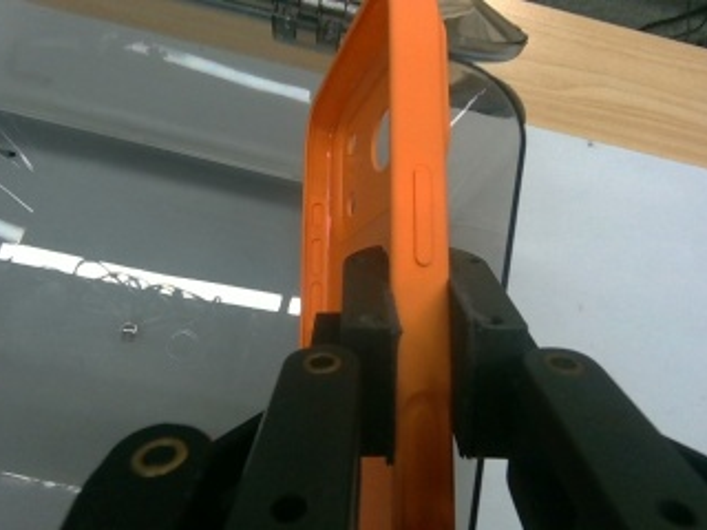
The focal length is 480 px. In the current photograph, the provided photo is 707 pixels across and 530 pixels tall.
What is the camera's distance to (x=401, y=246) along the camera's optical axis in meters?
0.090

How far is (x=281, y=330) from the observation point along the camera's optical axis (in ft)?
0.657

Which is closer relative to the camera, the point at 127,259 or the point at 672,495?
the point at 672,495

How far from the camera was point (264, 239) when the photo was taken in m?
0.210

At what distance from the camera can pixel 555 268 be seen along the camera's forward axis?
22.1 cm

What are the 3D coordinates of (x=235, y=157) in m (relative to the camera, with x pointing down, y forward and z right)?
(-0.049, 0.219, -0.053)

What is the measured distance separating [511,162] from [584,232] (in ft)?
0.411

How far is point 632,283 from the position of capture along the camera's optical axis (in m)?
0.223

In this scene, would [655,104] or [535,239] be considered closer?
[535,239]

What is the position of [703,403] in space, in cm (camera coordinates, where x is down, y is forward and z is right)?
(6.2, 21.1, 15.8)

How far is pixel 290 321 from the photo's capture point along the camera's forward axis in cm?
20.2

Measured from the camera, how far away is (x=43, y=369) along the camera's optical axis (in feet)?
0.614

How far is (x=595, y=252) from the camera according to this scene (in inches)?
8.86

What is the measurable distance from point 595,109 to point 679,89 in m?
0.060

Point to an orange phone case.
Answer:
(385, 166)

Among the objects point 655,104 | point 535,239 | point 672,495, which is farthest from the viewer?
point 655,104

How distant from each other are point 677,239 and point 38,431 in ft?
0.958
